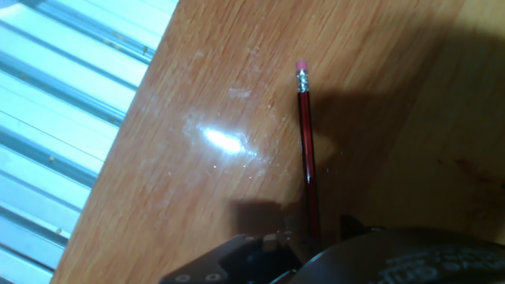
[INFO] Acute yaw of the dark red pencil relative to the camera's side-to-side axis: 85°
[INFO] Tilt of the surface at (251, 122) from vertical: 90°
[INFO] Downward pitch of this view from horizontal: 87°
